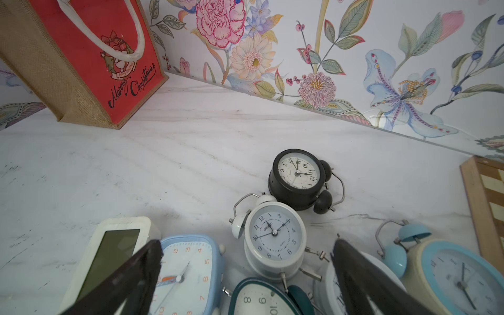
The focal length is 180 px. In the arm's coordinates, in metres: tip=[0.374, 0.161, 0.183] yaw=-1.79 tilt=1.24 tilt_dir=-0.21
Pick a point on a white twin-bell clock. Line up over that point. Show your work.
White twin-bell clock: at (273, 236)
Where the gripper would land: (249, 293)
Gap right in the picture ≈ 0.030 m
Gap up in the picture ≈ 0.053 m
Picture right, in the arm's axes = (cos(yaw), sin(yaw)) = (cos(-1.79), sin(-1.79)) = (-0.217, -0.976)
Picture up, in the arm's axes = (-sin(yaw), cos(yaw)) = (0.976, -0.217)
Move = gap right × picture right + gap up × picture up = 0.030 × (-0.217, -0.976) + 0.053 × (0.976, -0.217) = (0.045, -0.041) m
Target = tip + move = (0.374, 0.161) + (0.045, -0.041) = (0.419, 0.120) m
Length of the move = √(0.045² + (-0.041)²) = 0.061 m
Lined up already (within 0.02 m)? 0.061 ≥ 0.02, so no
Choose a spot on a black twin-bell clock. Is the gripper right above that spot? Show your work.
Black twin-bell clock: at (297, 177)
Where the gripper would land: (249, 293)
Gap right in the picture ≈ 0.076 m
Gap up in the picture ≈ 0.135 m
Picture right, in the arm's axes = (cos(yaw), sin(yaw)) = (cos(-1.79), sin(-1.79)) = (-0.217, -0.976)
Picture up, in the arm's axes = (-sin(yaw), cos(yaw)) = (0.976, -0.217)
Move = gap right × picture right + gap up × picture up = 0.076 × (-0.217, -0.976) + 0.135 × (0.976, -0.217) = (0.115, -0.103) m
Target = tip + move = (0.374, 0.161) + (0.115, -0.103) = (0.489, 0.058) m
Length of the move = √(0.115² + (-0.103)²) = 0.154 m
Lined up (within 0.02 m)? 0.154 ≥ 0.02, so no
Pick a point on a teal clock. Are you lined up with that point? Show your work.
Teal clock: at (259, 299)
Where the gripper would land: (249, 293)
Gap right in the picture ≈ 0.010 m
Gap up in the picture ≈ -0.005 m
Picture right, in the arm's axes = (cos(yaw), sin(yaw)) = (cos(-1.79), sin(-1.79)) = (-0.217, -0.976)
Picture up, in the arm's axes = (-sin(yaw), cos(yaw)) = (0.976, -0.217)
Move = gap right × picture right + gap up × picture up = 0.010 × (-0.217, -0.976) + (-0.005) × (0.976, -0.217) = (-0.007, -0.009) m
Target = tip + move = (0.374, 0.161) + (-0.007, -0.009) = (0.367, 0.152) m
Length of the move = √((-0.007)² + (-0.009)²) = 0.011 m
Lined up (within 0.02 m)? 0.011 < 0.02, so yes
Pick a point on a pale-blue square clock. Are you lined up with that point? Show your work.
Pale-blue square clock: at (188, 269)
Where the gripper would land: (249, 293)
Gap right in the picture ≈ -0.072 m
Gap up in the picture ≈ 0.022 m
Picture right, in the arm's axes = (cos(yaw), sin(yaw)) = (cos(-1.79), sin(-1.79)) = (-0.217, -0.976)
Picture up, in the arm's axes = (-sin(yaw), cos(yaw)) = (0.976, -0.217)
Move = gap right × picture right + gap up × picture up = -0.072 × (-0.217, -0.976) + 0.022 × (0.976, -0.217) = (0.037, 0.065) m
Target = tip + move = (0.374, 0.161) + (0.037, 0.065) = (0.411, 0.226) m
Length of the move = √(0.037² + 0.065²) = 0.075 m
Lined up (within 0.02 m)? 0.075 ≥ 0.02, so no
